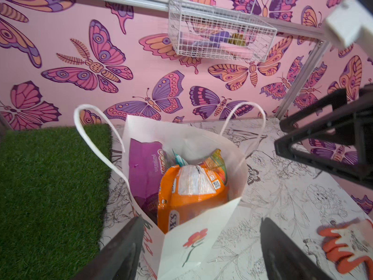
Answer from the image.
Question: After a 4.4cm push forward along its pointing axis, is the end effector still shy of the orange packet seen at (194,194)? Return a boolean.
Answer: True

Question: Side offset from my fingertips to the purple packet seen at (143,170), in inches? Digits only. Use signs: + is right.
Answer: -4.1

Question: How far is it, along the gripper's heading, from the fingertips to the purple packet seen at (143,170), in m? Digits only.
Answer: 0.159

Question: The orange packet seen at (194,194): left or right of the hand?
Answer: left

